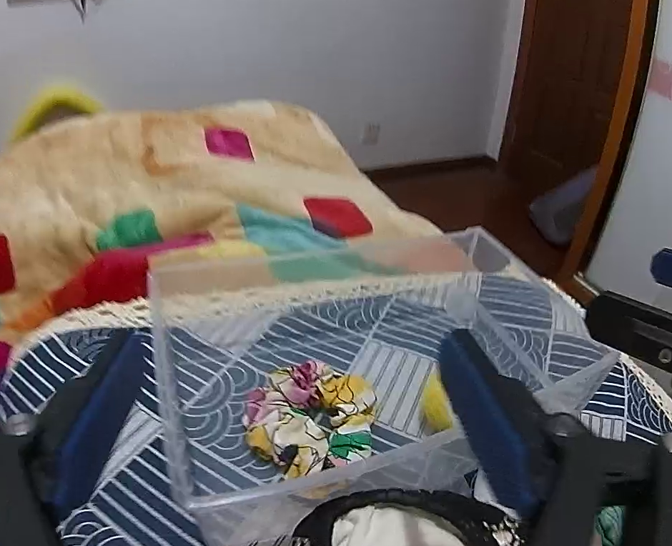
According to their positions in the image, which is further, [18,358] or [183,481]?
[18,358]

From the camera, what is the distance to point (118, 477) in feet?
0.669

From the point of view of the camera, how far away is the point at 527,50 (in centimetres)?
188.9

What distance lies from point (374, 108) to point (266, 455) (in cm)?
179.0

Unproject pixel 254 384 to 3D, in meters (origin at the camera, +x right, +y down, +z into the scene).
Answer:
(-0.052, 0.074, 0.281)

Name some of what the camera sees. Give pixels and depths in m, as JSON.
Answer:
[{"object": "patterned cloth", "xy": [121, 487], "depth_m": 0.199}, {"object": "floral scrunchie", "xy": [309, 417], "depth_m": 0.242}]

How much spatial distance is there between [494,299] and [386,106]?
168.4 cm

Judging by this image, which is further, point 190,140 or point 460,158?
point 460,158

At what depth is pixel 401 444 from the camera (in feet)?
0.839

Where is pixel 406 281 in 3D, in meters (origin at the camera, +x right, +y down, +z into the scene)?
(0.059, 0.008, 0.365)

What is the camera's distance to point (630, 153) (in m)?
1.086

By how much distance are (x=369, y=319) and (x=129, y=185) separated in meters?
0.453

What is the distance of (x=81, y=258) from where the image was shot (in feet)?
1.720

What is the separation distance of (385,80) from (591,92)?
0.982 m

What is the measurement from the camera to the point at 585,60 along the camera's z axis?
1.621 meters

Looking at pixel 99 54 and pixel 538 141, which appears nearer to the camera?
pixel 99 54

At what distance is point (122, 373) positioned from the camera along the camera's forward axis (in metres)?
0.095

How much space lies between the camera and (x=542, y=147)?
2004mm
